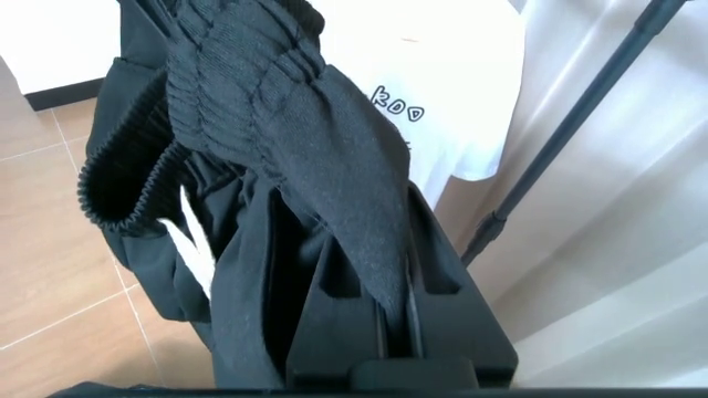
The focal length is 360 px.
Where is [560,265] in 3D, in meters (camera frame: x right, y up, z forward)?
(0.449, -0.144, 0.761)

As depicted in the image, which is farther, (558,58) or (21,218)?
(21,218)

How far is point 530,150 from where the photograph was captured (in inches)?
26.35

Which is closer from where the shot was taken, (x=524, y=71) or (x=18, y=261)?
(x=524, y=71)

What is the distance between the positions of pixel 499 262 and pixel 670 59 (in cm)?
57.1

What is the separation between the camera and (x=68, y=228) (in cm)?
128.3

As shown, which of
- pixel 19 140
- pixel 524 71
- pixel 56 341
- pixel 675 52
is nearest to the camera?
pixel 675 52

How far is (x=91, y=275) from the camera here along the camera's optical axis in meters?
1.198

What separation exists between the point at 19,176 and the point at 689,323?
2.062m

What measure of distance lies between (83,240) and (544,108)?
1.485 m

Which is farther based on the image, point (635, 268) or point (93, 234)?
point (93, 234)

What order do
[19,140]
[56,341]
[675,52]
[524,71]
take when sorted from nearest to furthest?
1. [675,52]
2. [524,71]
3. [56,341]
4. [19,140]

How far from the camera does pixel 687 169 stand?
1.623 feet

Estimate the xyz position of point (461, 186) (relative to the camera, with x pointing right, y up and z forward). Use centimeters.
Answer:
(26.8, 3.0, 86.4)

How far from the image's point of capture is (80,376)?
101.5 centimetres

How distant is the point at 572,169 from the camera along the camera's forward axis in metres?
0.631

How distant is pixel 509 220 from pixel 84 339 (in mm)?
1268

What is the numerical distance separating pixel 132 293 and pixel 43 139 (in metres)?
0.875

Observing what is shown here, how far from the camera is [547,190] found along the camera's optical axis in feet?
2.283

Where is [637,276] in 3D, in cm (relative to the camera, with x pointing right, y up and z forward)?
(51.4, -14.0, 63.1)

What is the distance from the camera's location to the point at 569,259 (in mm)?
735

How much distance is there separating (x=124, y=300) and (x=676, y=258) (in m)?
1.427

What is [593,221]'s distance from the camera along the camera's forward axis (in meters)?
0.648
